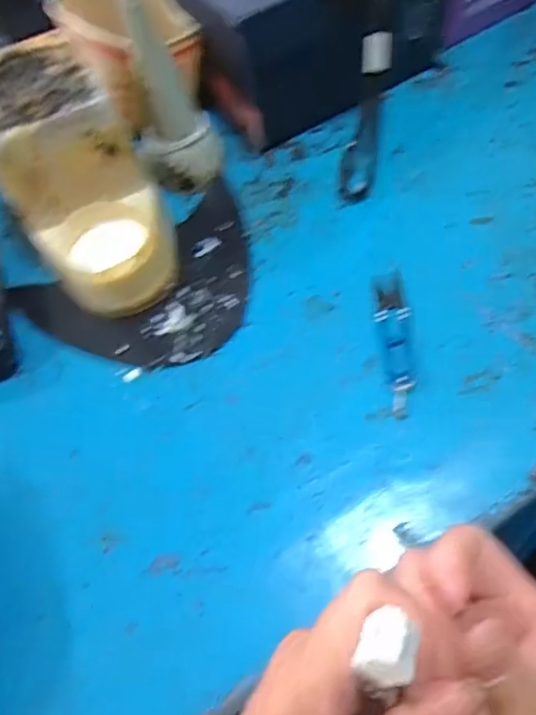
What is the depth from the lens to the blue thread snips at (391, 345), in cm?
42.6
